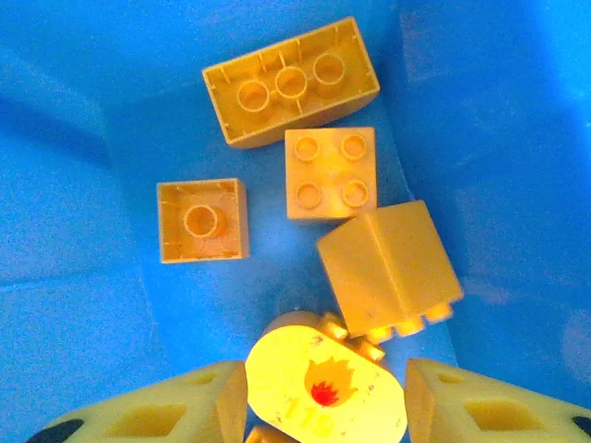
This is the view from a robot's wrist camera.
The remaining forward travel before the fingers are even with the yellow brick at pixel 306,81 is 9.4 cm.
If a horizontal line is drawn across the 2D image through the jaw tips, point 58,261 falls above it.
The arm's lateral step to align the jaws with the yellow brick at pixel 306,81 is 0.7 cm to the left.
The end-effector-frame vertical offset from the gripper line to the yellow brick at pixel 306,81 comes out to 6.2 cm up.
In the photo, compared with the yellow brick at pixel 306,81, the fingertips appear lower.
